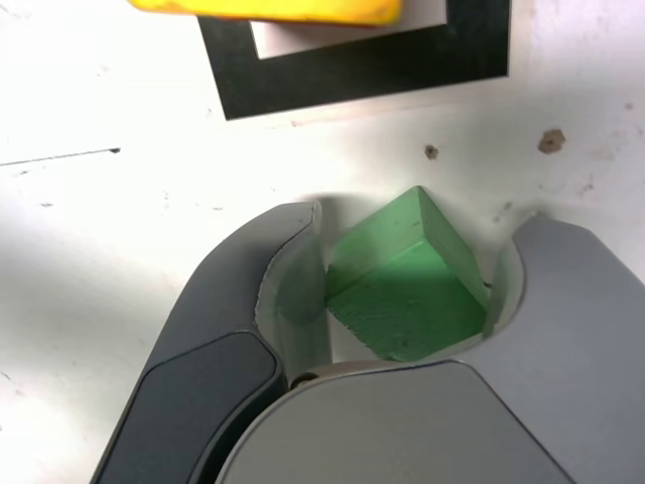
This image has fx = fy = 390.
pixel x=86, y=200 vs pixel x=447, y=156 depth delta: 1.6 inches
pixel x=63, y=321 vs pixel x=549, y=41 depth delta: 4.3 inches
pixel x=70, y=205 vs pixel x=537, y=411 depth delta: 5.0 inches
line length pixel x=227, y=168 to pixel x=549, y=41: 4.6 inches
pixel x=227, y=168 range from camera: 6.2 inches
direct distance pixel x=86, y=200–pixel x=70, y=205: 0.4 inches
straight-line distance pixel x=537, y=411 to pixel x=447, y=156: 4.0 inches
